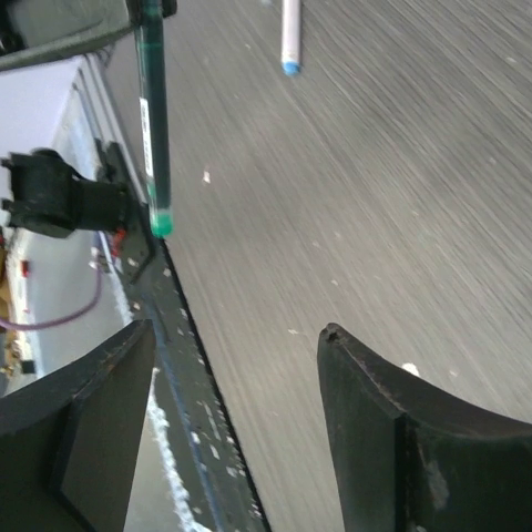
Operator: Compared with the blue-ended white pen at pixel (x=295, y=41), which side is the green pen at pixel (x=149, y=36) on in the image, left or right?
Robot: left
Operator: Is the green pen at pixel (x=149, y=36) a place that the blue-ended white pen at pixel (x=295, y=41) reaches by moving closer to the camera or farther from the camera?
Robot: closer
